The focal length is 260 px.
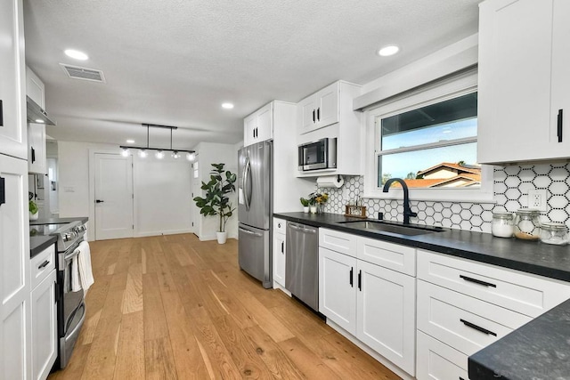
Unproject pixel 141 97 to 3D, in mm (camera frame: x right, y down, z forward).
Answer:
(-1704, -1097, 3117)

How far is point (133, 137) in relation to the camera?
544cm

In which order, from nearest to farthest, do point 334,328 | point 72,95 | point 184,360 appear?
point 184,360, point 334,328, point 72,95

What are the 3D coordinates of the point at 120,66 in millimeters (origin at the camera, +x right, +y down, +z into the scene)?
(-1454, -1095, 2328)

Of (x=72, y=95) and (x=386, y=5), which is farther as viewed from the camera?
(x=72, y=95)

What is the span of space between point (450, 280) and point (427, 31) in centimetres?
165

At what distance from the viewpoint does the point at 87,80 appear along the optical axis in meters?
2.63

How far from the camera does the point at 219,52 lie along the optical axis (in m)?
2.11

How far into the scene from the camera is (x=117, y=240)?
6.13 metres

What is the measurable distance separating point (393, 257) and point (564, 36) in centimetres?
143

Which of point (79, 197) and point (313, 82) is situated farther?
point (79, 197)

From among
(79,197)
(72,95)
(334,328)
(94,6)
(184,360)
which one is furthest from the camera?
(79,197)

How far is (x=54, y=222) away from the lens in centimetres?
249

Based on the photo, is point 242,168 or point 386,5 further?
point 242,168

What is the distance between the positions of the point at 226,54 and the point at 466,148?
205 cm

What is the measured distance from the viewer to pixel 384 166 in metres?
2.71

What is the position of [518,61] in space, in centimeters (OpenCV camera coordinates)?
(127, -70, 143)

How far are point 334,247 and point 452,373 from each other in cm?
110

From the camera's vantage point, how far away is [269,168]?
130 inches

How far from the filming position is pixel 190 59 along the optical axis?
222cm

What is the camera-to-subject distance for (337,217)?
2807 millimetres

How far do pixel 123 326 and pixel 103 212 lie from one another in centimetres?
483

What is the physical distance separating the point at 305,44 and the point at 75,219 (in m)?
2.68
